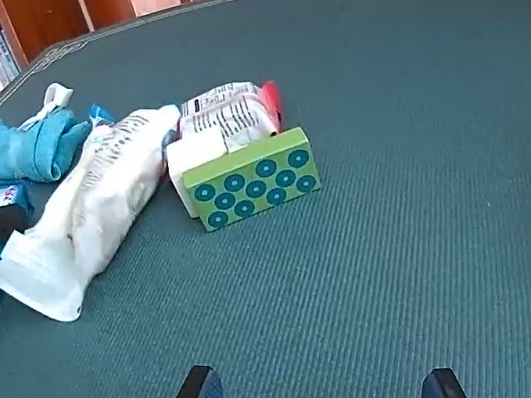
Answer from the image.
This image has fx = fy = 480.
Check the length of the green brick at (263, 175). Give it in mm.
58 mm
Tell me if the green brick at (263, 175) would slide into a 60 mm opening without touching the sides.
yes
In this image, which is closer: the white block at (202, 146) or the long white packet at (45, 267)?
the long white packet
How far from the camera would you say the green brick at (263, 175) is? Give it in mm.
217 mm
